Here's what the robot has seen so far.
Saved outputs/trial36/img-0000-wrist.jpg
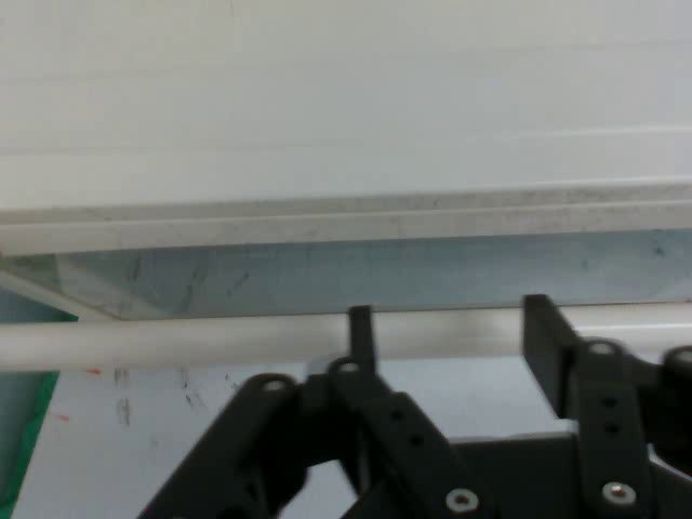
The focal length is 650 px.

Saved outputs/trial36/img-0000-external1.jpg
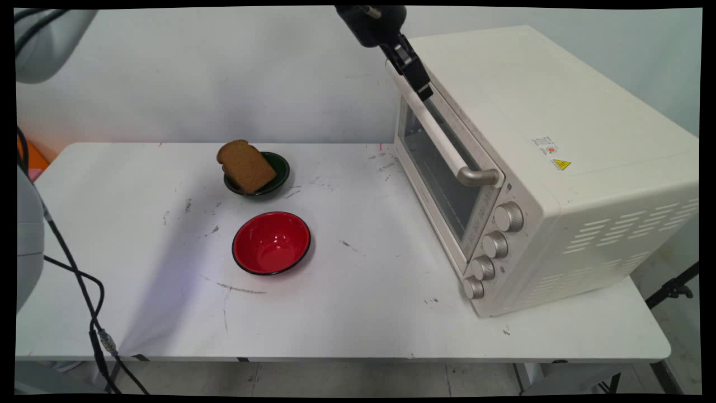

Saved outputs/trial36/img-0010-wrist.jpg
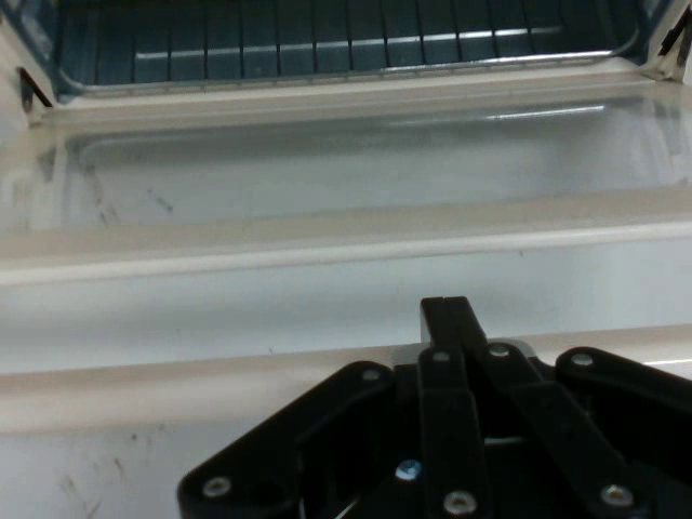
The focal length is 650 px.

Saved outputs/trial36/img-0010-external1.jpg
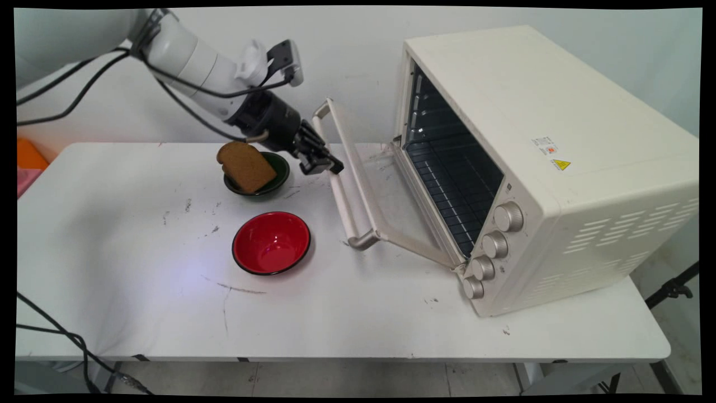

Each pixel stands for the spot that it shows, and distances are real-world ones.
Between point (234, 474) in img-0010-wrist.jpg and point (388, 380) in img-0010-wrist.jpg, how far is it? about 1.6 inches
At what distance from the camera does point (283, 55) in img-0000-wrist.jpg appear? about 9.1 inches
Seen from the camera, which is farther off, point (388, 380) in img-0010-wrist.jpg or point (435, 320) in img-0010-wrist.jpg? point (435, 320) in img-0010-wrist.jpg
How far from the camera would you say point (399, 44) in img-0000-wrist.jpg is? about 9.0 inches
